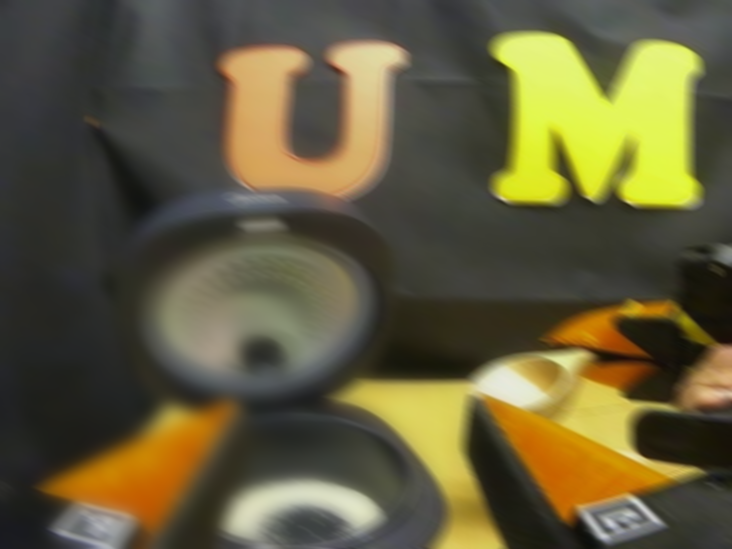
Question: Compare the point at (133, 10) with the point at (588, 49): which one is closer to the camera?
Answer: The point at (588, 49).

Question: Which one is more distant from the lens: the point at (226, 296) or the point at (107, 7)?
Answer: The point at (107, 7).

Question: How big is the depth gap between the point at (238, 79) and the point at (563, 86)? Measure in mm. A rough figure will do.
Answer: 110 mm.

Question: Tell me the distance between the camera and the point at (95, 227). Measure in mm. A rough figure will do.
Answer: 740 mm.

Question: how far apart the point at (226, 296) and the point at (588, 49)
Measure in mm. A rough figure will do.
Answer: 602 mm.

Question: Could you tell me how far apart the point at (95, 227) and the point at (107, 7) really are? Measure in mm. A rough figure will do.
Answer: 491 mm.

